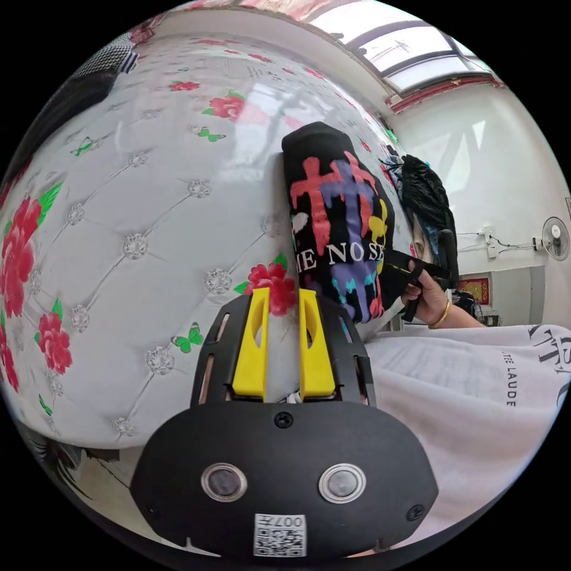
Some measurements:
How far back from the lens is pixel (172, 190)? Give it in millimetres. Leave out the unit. 174
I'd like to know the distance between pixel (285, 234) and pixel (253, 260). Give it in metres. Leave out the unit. 0.076
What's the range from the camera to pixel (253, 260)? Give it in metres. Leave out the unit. 0.236
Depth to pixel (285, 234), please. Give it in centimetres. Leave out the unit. 27.2
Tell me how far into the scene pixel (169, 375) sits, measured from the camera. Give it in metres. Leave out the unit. 0.154
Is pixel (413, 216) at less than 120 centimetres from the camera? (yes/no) Yes
